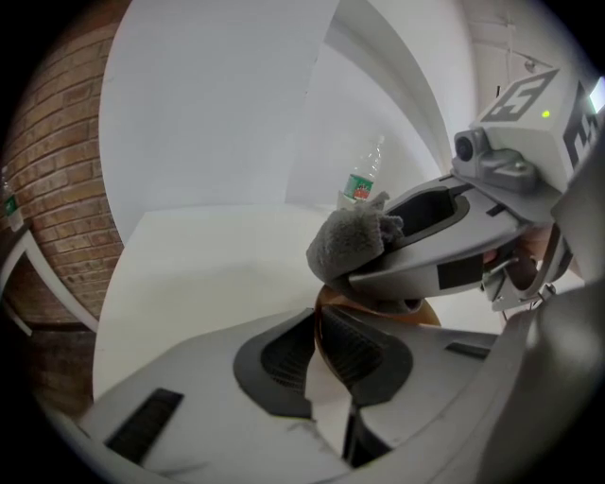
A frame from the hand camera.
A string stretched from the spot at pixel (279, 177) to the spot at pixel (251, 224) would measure 13.7 cm.
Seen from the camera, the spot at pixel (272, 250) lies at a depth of 21.1 cm.
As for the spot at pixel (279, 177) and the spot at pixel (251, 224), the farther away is the spot at pixel (279, 177).
